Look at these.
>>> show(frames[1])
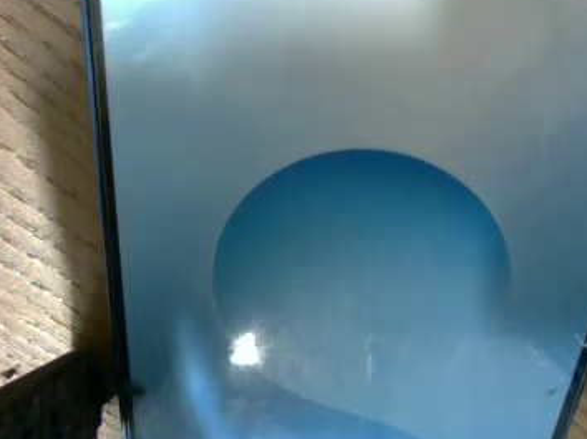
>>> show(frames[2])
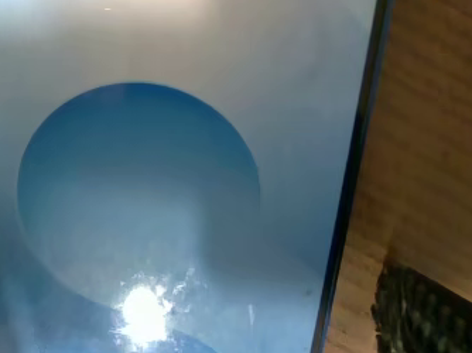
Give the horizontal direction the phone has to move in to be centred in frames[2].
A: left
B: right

B

